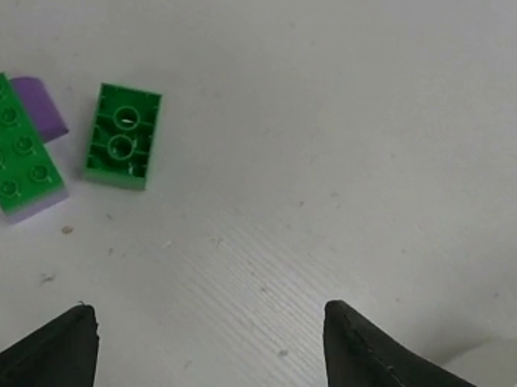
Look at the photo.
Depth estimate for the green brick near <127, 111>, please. 0.299 m
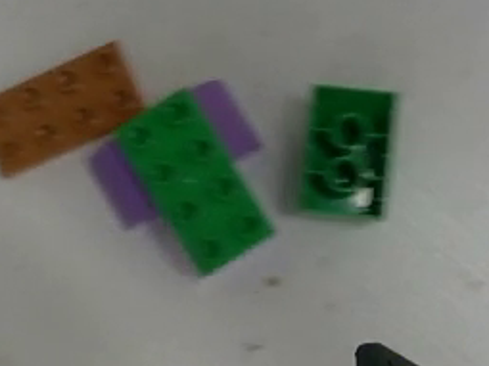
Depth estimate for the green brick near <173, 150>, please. 0.274 m
